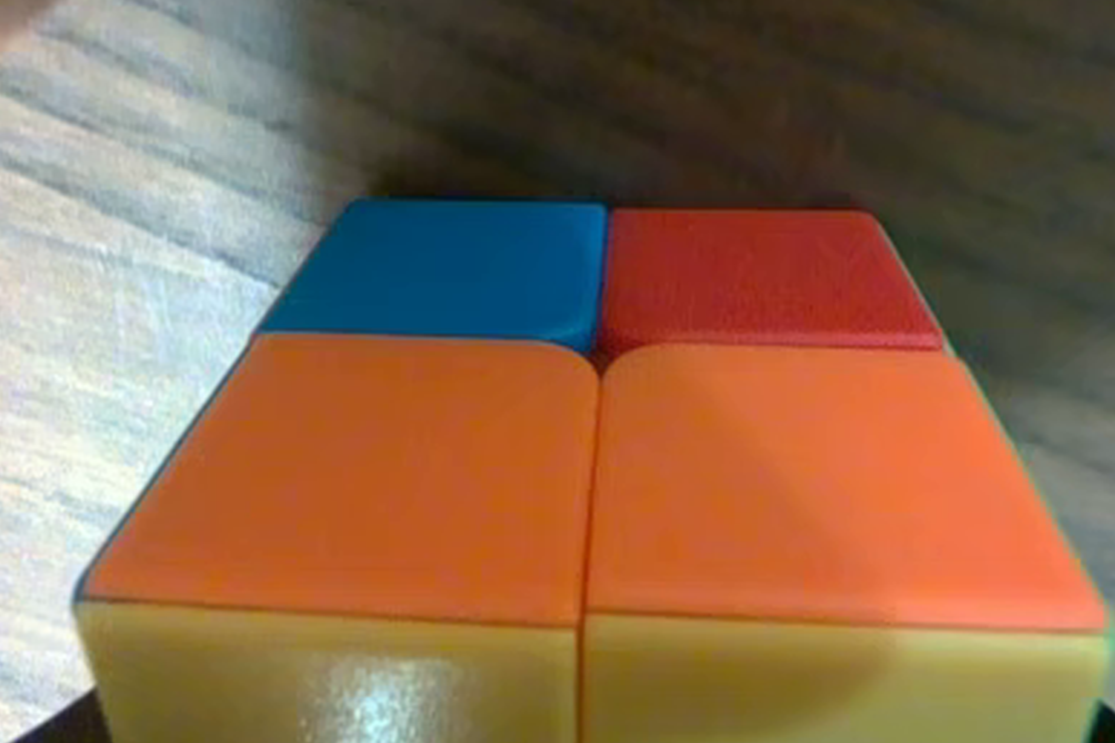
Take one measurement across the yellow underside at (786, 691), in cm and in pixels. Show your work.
Actual size ≈ 2.6 cm
Edge pixels: (586, 691), (1099, 691)
Size in the image = 1099 - 586 = 513 px
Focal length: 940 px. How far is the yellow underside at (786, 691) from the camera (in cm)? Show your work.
Depth = focal length × actual size / size in the image = 940 × 2.6 / 513 = 4.8 cm
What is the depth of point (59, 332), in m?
0.098
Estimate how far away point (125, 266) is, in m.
0.094
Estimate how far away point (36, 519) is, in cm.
11.0
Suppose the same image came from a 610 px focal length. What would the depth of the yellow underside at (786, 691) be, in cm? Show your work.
Depth = focal length × actual size / size in the image = 610 × 2.6 / 513 = 3.1 cm
